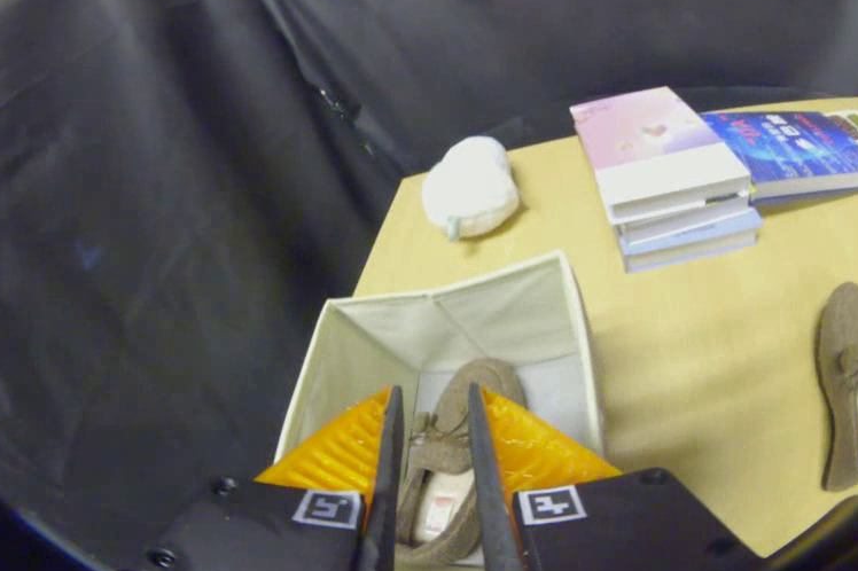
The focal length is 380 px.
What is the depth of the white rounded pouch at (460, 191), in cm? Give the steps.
True size ≈ 12.6 cm
Edge pixels: (423, 204), (512, 174)
Size in the image = √((512 − 423)² + (204 − 174)²) = 94 px
Distance from the camera = focal length × true size ÷ size in the image = 380 × 12.6 ÷ 94 = 50.9 cm
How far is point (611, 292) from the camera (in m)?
0.378
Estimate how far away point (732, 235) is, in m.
0.321
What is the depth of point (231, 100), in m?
0.535
